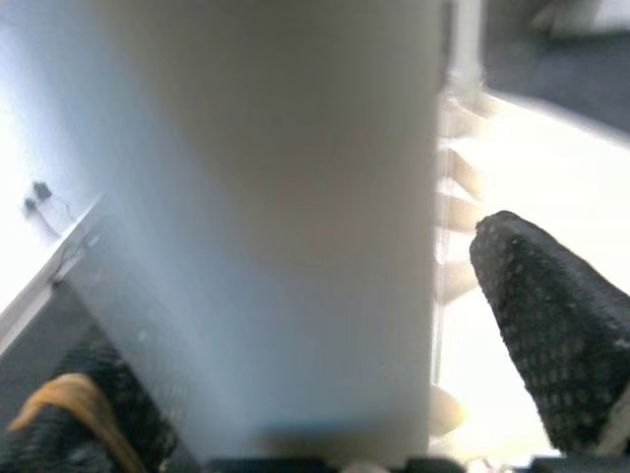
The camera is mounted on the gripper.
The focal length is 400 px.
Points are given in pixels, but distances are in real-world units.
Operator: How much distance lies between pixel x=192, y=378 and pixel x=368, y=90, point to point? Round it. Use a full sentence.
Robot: Taking depth into account, pixel x=192, y=378 and pixel x=368, y=90 are 5 centimetres apart.
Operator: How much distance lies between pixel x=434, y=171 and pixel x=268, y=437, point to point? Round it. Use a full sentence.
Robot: Taking depth into account, pixel x=434, y=171 and pixel x=268, y=437 are 5 centimetres apart.
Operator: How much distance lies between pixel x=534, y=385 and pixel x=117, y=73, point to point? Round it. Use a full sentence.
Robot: Taking depth into account, pixel x=534, y=385 and pixel x=117, y=73 are 9 centimetres apart.
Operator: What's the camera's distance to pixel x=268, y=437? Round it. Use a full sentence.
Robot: The range from the camera to pixel x=268, y=437 is 7 centimetres.
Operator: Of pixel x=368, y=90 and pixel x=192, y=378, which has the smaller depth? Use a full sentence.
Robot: Between pixel x=368, y=90 and pixel x=192, y=378, the lens is nearest to pixel x=368, y=90.
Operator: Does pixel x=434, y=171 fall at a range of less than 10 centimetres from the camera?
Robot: Yes.
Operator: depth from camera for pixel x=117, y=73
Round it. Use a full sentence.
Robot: As far as I can tell, pixel x=117, y=73 is 5 centimetres from the camera.
